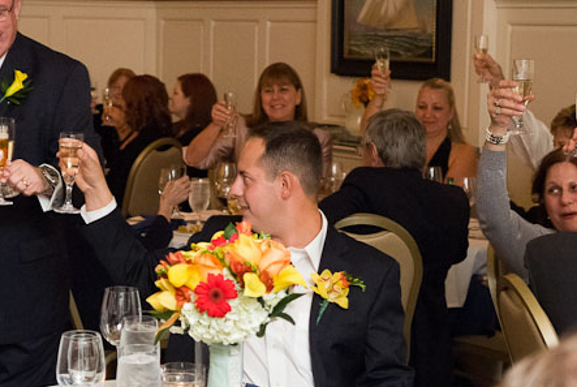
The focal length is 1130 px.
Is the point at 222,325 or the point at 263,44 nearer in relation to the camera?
the point at 222,325

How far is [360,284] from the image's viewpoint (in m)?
2.74

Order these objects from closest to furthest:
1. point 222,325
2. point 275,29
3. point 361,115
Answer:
1. point 222,325
2. point 361,115
3. point 275,29

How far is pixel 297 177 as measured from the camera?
3163 millimetres

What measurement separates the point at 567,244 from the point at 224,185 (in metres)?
2.38

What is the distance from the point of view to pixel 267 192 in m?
3.16

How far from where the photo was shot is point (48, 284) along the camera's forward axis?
11.1 feet

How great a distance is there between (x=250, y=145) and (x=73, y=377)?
1.12 m

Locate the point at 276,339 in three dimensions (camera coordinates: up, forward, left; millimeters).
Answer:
(-385, 2988, 31)

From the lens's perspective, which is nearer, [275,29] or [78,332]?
[78,332]

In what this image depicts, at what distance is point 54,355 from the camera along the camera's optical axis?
3449 millimetres

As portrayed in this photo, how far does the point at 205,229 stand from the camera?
322 centimetres

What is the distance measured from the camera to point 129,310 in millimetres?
2571

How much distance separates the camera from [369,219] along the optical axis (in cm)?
415

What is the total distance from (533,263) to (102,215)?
119 centimetres

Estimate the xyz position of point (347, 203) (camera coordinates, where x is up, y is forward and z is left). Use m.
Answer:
(-0.04, 4.47, -0.23)

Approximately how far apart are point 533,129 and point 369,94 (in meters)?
2.42

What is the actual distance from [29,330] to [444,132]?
373cm

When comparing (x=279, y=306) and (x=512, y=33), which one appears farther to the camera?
(x=512, y=33)

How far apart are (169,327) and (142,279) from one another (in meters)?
0.72

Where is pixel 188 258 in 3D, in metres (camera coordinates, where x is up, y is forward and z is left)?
(-0.14, 2.36, 0.21)

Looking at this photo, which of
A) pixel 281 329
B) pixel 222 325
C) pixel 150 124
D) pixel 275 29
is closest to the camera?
pixel 222 325

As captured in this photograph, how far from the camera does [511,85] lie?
368 cm
